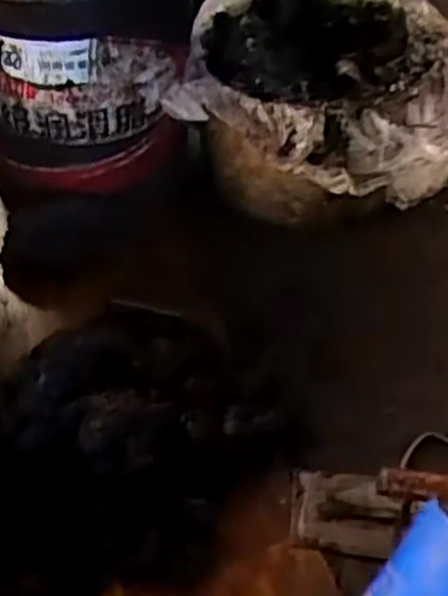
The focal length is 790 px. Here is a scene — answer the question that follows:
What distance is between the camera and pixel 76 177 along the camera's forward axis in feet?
2.987

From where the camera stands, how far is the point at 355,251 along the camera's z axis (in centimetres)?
96.5

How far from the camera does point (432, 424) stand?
0.792 metres

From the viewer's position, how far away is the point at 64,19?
747mm

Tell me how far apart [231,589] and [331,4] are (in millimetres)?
740

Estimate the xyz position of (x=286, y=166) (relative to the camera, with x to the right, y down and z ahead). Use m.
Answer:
(0.066, -0.141, 0.849)

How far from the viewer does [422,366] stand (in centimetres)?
83.8

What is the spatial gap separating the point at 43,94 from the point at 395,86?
17.30 inches

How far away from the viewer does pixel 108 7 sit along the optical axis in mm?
757

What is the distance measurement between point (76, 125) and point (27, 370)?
0.286 m

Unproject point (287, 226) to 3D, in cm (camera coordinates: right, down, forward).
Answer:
(7.8, -8.8, 97.8)

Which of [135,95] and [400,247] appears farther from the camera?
[400,247]

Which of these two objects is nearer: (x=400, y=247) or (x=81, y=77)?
(x=81, y=77)

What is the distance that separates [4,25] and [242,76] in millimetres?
293

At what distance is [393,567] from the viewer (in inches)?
16.15

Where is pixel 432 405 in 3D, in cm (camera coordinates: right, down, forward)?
(20.8, 10.6, 80.4)

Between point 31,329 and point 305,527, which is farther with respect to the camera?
point 31,329

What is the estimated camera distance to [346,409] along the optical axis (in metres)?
0.802

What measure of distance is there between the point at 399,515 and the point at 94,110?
20.12 inches

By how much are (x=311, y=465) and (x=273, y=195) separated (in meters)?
0.346

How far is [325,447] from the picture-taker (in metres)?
0.770

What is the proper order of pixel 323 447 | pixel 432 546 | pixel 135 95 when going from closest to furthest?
pixel 432 546 → pixel 323 447 → pixel 135 95

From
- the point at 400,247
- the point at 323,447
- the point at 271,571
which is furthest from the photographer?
the point at 400,247
